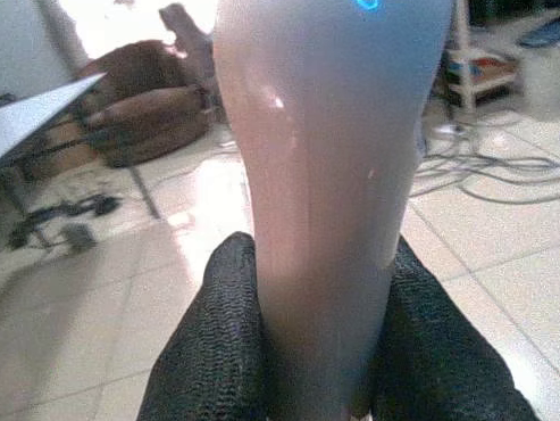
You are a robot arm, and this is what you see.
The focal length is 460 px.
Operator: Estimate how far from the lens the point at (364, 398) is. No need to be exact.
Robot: Around 3 inches.
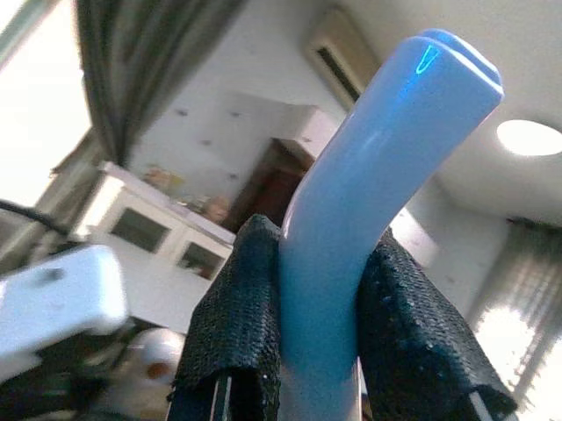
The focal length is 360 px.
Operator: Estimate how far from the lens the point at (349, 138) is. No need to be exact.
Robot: Around 3 inches.
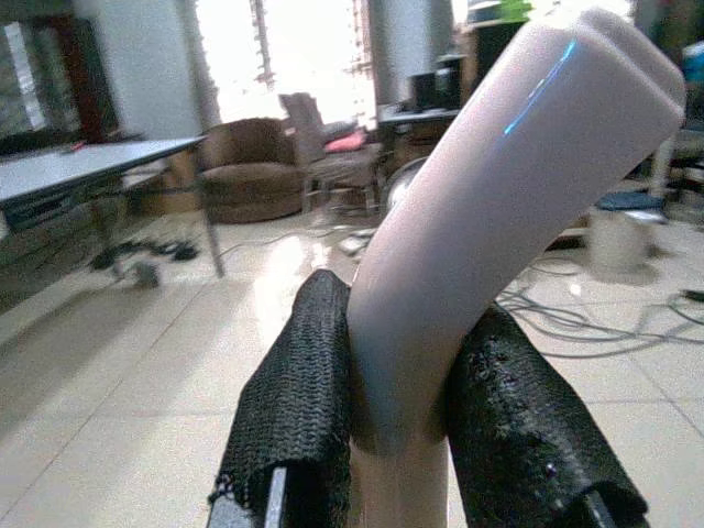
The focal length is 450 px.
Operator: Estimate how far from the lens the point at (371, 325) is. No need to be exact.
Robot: Around 3 inches.
